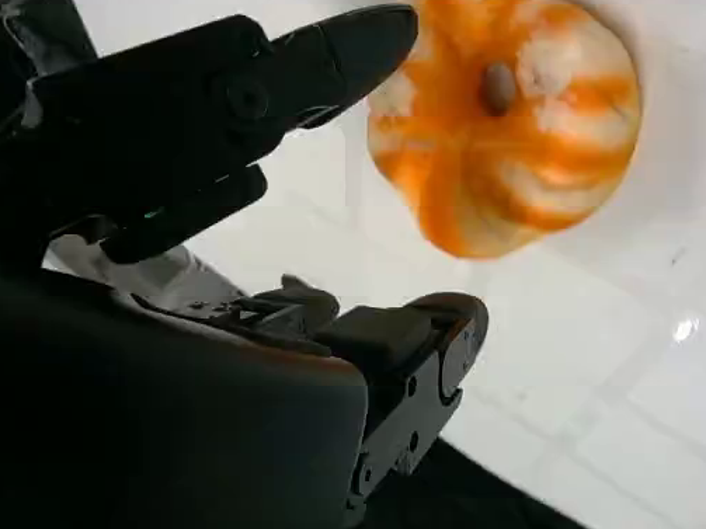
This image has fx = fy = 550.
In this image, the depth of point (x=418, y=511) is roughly 62.6 cm.
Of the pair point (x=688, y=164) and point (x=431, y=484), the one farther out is point (x=431, y=484).
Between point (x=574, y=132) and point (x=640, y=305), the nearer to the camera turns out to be point (x=574, y=132).
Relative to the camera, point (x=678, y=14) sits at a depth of 14.9 cm.
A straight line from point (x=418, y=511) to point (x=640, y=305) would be 48.4 cm long.
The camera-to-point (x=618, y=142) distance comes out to 15.9 cm.
